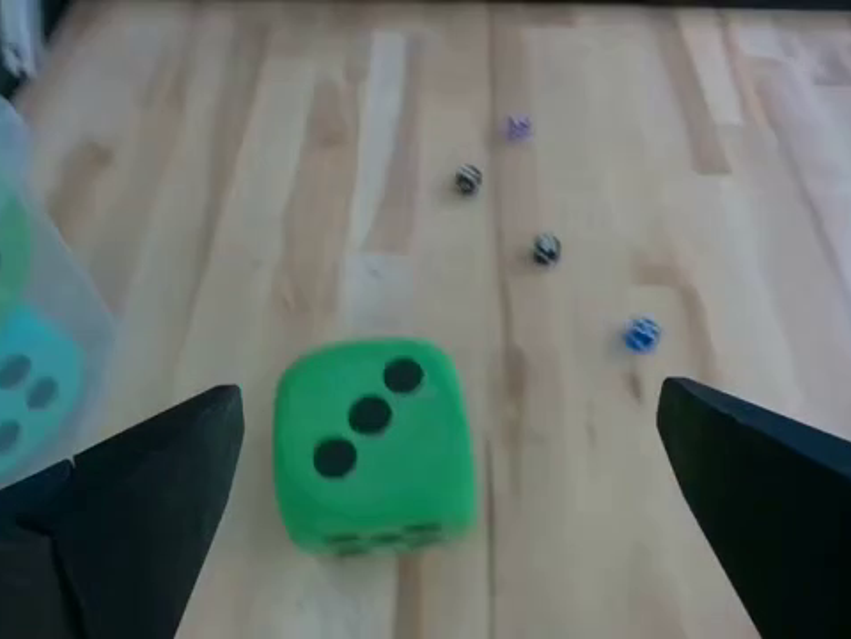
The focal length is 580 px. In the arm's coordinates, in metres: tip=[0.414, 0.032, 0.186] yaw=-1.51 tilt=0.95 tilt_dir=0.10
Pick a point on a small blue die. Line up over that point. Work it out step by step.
Small blue die: at (644, 331)
Where the gripper would land: (454, 583)
Error right in the image ≈ 0.112 m
Error up in the image ≈ 0.128 m
Image right, in the arm's axes = (cos(yaw), sin(yaw)) = (cos(-1.51), sin(-1.51)) = (0.061, -0.998)
Image up, in the arm's axes = (-sin(yaw), cos(yaw)) = (0.998, 0.061)
Move = error right * image right + error up * image up = 0.112 * (0.061, -0.998) + 0.128 * (0.998, 0.061) = (0.135, -0.104) m
Goal = tip + move = (0.414, 0.032) + (0.135, -0.104) = (0.549, -0.072) m
Length of the move = sqrt(0.135^2 + (-0.104)^2) = 0.170 m
Lined up already (within 0.02 m)? 0.170 >= 0.02, so no
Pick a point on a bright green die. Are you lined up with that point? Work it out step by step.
Bright green die: at (374, 476)
Where the gripper would land: (454, 583)
Error right in the image ≈ -0.030 m
Error up in the image ≈ 0.026 m
Image right, in the arm's axes = (cos(yaw), sin(yaw)) = (cos(-1.51), sin(-1.51)) = (0.061, -0.998)
Image up, in the arm's axes = (-sin(yaw), cos(yaw)) = (0.998, 0.061)
Move = error right * image right + error up * image up = -0.030 * (0.061, -0.998) + 0.026 * (0.998, 0.061) = (0.024, 0.032) m
Goal = tip + move = (0.414, 0.032) + (0.024, 0.032) = (0.438, 0.064) m
Length of the move = sqrt(0.024^2 + 0.032^2) = 0.040 m
Lined up (within 0.02 m)? 0.040 >= 0.02, so no
